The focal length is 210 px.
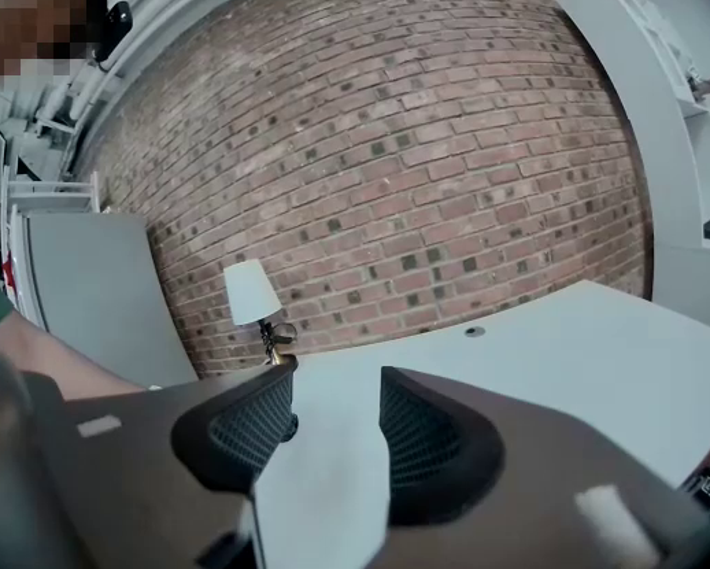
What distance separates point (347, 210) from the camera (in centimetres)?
58.2

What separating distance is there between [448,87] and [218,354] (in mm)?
1314

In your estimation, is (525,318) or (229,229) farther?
(229,229)

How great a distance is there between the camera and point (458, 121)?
47.5 centimetres

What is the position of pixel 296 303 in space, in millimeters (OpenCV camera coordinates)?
(-193, 66, 674)

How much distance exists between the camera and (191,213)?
641mm

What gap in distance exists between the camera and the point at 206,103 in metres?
0.518

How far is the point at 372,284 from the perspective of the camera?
628 mm

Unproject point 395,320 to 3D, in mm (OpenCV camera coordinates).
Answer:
(126, 112, 647)

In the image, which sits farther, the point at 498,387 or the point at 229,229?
the point at 229,229

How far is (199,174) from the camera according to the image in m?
0.599

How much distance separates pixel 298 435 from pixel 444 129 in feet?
2.794

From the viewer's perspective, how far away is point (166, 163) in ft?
1.965

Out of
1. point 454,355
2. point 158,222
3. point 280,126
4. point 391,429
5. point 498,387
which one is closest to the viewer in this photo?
point 391,429

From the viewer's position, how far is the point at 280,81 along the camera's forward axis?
485 mm

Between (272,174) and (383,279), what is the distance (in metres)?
0.481

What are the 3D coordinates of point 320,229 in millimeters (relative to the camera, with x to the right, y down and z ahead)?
(-105, -165, 605)

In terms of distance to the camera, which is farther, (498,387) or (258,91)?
(258,91)

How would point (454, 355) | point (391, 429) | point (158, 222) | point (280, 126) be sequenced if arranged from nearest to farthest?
1. point (391, 429)
2. point (454, 355)
3. point (280, 126)
4. point (158, 222)

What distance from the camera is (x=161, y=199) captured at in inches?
25.32

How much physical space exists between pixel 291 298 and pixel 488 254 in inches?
24.94

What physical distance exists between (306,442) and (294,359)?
1.076 feet

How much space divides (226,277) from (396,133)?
654 mm
